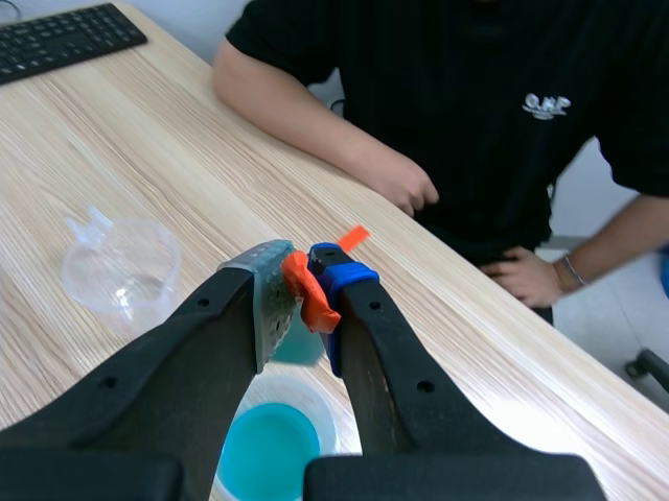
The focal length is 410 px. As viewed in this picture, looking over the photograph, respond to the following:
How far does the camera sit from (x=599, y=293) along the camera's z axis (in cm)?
140.3

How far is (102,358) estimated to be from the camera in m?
0.381

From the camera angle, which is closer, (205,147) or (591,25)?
(591,25)

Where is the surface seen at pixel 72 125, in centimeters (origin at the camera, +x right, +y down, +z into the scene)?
(-36.2, -16.6, 54.4)

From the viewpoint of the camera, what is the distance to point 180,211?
0.495m

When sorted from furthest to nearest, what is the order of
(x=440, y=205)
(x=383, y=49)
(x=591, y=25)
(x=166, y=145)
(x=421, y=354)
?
(x=440, y=205) → (x=166, y=145) → (x=383, y=49) → (x=591, y=25) → (x=421, y=354)

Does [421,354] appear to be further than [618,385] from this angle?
No

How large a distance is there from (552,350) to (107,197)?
0.553m

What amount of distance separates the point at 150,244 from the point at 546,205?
0.576 metres

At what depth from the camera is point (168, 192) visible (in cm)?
50.7

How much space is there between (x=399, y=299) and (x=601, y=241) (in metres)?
0.338

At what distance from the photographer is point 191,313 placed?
84 mm

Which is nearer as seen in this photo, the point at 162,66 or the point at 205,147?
the point at 205,147

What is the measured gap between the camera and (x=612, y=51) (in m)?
0.428

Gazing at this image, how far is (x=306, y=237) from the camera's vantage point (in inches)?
19.76

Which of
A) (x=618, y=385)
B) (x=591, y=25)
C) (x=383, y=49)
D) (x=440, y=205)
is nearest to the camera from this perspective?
(x=591, y=25)

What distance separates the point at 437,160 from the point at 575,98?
7.01 inches

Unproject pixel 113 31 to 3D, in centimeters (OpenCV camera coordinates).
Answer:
(-37.1, -35.4, 65.8)

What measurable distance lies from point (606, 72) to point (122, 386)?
0.548 m

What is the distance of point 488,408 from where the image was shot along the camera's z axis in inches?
16.29

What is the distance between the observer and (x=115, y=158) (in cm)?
52.4

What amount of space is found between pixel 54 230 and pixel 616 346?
1502mm

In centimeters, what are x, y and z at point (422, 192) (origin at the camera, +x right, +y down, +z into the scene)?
(11.6, -7.9, 58.2)
